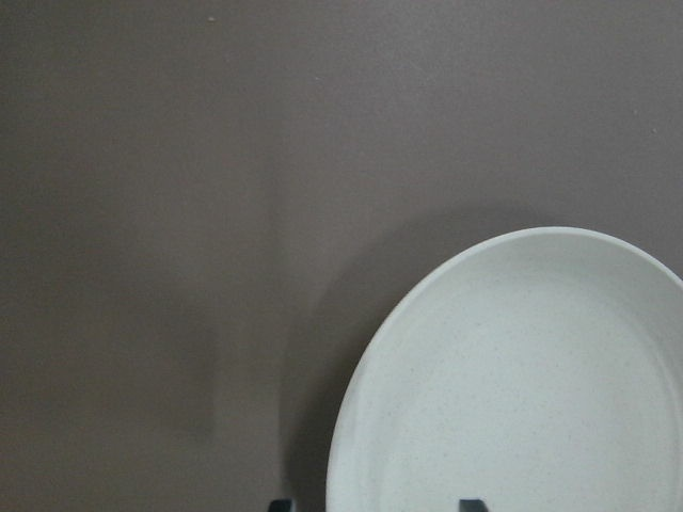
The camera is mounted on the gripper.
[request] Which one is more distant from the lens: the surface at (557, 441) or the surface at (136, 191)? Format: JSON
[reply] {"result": "surface at (557, 441)"}
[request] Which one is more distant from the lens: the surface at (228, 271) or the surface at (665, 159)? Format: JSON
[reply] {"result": "surface at (665, 159)"}
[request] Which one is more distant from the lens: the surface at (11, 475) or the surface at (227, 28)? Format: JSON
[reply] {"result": "surface at (227, 28)"}
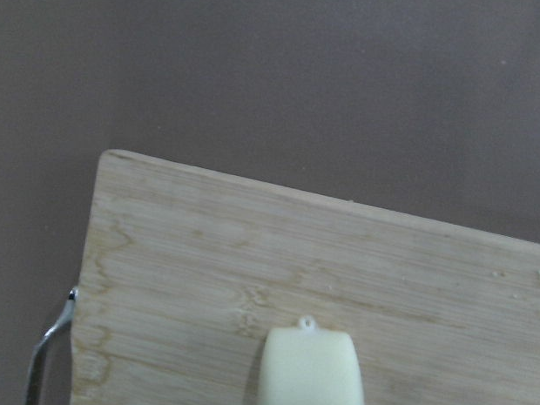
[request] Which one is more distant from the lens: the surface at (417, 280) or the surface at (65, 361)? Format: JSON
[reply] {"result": "surface at (65, 361)"}
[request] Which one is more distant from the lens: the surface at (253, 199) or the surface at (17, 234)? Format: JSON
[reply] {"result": "surface at (17, 234)"}
